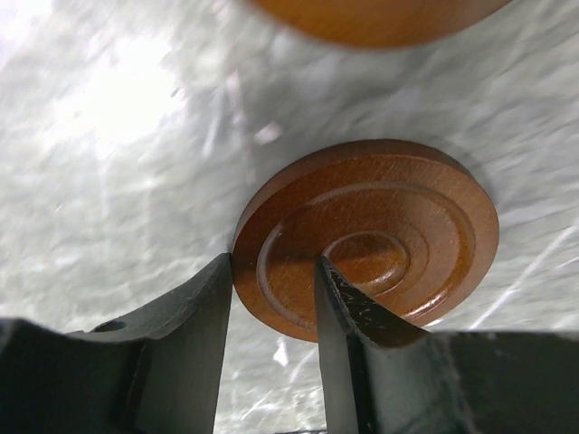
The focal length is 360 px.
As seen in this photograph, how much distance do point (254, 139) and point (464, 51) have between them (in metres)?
0.07

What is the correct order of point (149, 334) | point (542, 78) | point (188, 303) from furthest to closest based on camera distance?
point (542, 78), point (188, 303), point (149, 334)

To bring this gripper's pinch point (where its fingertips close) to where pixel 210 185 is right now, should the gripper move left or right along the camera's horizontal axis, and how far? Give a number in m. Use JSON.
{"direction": "left", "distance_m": 0.023}

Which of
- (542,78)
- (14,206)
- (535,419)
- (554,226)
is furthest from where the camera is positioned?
(554,226)

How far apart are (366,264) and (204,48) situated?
0.10 metres

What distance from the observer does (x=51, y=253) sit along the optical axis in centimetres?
14.7

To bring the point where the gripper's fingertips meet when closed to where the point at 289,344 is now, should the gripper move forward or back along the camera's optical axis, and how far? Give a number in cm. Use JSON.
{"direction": "forward", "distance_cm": 5.0}

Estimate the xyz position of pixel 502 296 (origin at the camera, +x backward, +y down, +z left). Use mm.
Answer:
(-182, 40, -111)

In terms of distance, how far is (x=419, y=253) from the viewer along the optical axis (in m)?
0.15

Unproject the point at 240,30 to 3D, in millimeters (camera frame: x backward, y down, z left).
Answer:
(-98, -53, 13)

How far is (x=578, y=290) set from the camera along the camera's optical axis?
0.18 metres

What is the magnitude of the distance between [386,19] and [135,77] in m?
0.07

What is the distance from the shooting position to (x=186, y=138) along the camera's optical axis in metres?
0.12

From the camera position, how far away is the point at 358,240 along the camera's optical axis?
141 mm

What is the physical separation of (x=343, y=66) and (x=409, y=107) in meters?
0.03

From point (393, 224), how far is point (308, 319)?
0.06 metres

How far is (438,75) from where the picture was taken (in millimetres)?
109

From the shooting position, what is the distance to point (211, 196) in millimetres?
133

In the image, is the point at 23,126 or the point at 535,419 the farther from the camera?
the point at 23,126

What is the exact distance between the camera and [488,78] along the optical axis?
0.11m

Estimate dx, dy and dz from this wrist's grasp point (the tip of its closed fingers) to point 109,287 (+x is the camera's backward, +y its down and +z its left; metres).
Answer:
(-0.013, 0.014, 0.076)

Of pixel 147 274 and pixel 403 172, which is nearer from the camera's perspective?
pixel 403 172

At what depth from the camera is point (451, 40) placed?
103mm

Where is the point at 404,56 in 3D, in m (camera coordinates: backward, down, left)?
(-0.105, -0.049, -0.035)

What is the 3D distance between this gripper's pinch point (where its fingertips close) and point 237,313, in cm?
4.6

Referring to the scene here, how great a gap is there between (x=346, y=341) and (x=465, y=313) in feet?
0.51
